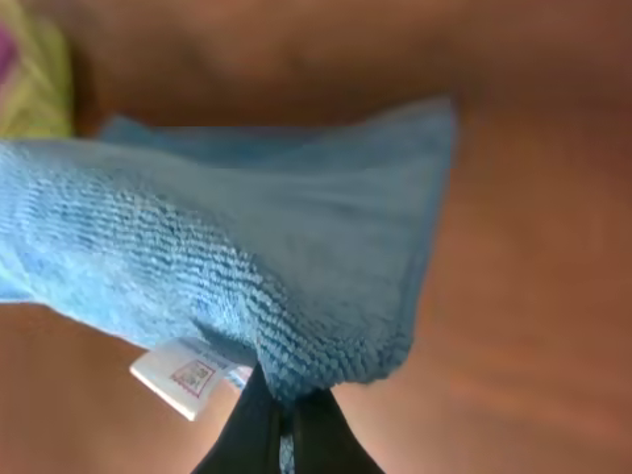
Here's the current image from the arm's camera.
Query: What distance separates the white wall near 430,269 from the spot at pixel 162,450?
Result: no white wall visible
Query: Which sits closer to the camera, the spot at pixel 414,50 or the spot at pixel 300,448, in this frame?
Result: the spot at pixel 300,448
Query: I'd like the distance from the camera to the spot at pixel 120,63.
Result: about 0.377 m
Query: Do you see a yellow-green cloth anywhere?
Result: yes
